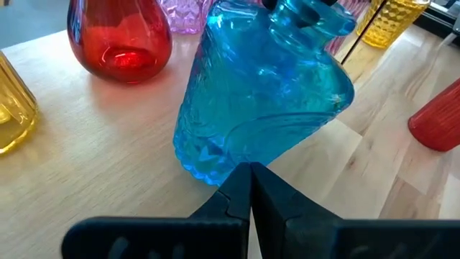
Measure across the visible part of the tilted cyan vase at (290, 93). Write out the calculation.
Real span ~ 6.9 cm
Edge pixels: (186, 90), (353, 95)
Apparent span = sqrt((353 - 186)**2 + (95 - 90)**2) = 167 px
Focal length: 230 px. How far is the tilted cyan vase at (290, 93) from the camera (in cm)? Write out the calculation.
Depth = focal length * real span / apparent span = 230 * 6.9 / 167 = 9.5 cm
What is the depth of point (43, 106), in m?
0.149
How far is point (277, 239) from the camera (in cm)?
6.6
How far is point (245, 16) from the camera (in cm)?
8.6
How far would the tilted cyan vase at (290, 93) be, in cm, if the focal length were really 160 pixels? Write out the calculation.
Depth = focal length * real span / apparent span = 160 * 6.9 / 167 = 6.6 cm
